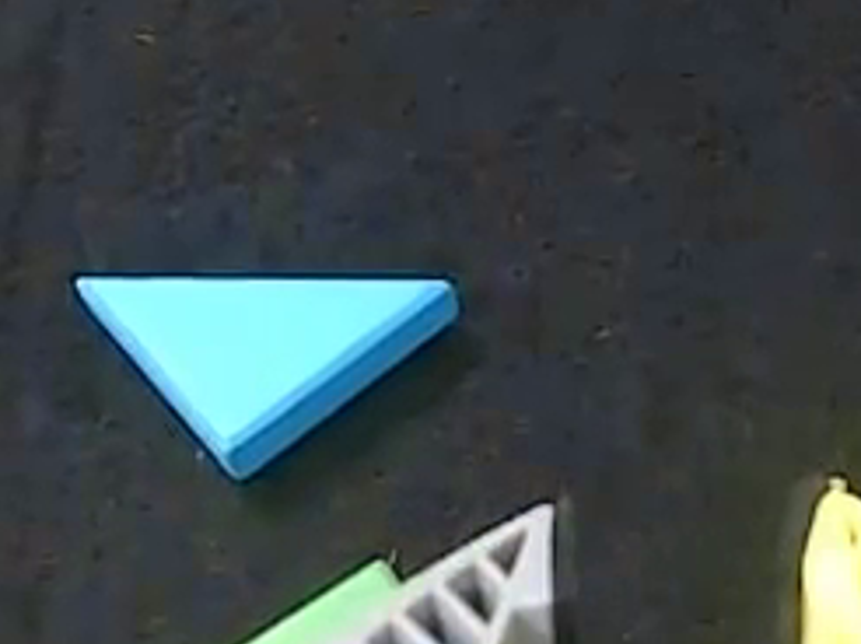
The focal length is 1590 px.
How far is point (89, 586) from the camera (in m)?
0.161
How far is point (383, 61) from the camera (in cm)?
19.6
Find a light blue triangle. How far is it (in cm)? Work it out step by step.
Position in the image: (257, 358)
Edge pixels: (266, 278), (266, 463)
Size in pixels = 463 - 278 = 185 px
Physical size ≈ 2.0 cm
Distance = focal length * physical size / size in pixels = 1590 * 2.0 / 185 = 17.2 cm
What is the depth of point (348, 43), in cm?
19.8
